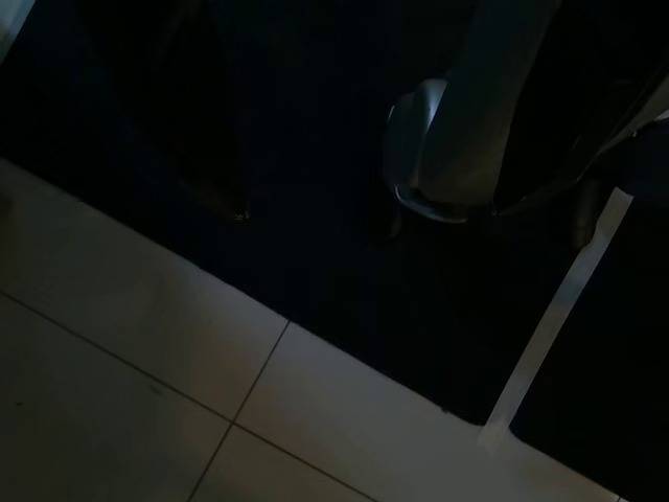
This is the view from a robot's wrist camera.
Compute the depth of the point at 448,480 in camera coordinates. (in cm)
About 54 centimeters
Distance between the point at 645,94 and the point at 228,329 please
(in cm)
About 53 centimeters
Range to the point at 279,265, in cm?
About 54 centimeters
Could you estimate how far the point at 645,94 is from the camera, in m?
About 0.06 meters
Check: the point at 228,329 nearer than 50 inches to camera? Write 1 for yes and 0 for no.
1
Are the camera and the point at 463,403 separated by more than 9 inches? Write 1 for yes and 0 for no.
1
